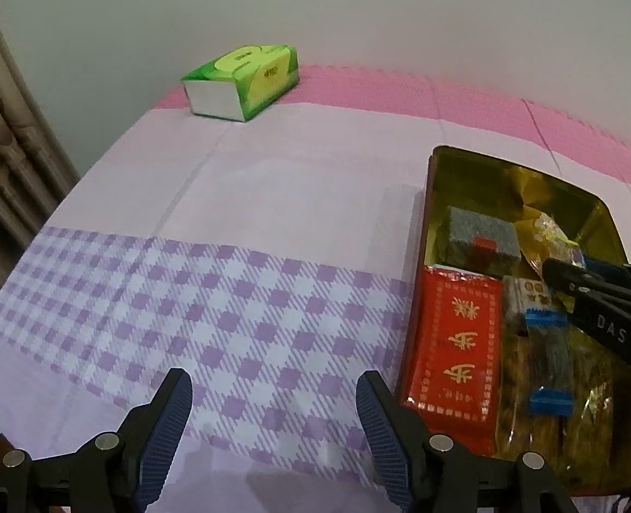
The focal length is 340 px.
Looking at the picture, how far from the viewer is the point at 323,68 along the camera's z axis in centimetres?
48.4

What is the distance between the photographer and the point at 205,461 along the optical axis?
0.522 feet

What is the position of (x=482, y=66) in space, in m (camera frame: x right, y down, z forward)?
(0.267, -0.296, 0.416)

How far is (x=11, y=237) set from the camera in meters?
0.648

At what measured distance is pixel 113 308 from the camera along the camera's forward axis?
0.226 m

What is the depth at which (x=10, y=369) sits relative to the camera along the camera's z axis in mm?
189

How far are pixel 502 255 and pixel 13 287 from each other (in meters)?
0.445

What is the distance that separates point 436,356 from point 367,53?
1.548ft

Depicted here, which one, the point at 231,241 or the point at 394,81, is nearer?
the point at 231,241

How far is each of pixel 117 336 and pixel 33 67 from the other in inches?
33.15

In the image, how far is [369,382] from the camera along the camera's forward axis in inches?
4.06

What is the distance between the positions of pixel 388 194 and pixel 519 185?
4.74 inches

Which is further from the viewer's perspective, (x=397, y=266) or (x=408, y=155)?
(x=408, y=155)

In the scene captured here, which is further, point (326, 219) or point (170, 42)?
point (170, 42)

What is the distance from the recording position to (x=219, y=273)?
0.787 ft

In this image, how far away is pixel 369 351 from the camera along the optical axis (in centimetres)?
20.1

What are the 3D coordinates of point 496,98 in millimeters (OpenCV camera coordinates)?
(283, -245, 423)

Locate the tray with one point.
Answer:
[432, 201]
